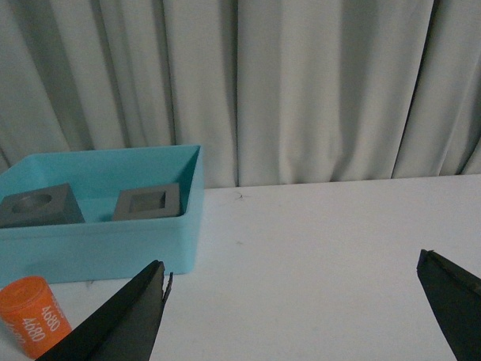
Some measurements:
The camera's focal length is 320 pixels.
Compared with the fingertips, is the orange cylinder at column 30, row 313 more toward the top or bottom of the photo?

Bottom

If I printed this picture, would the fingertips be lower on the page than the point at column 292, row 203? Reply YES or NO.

YES

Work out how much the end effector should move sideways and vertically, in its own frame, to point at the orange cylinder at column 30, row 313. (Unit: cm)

Left: 23.1 cm, then down: 19.0 cm

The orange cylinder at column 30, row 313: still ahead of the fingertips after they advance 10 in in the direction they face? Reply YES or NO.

NO

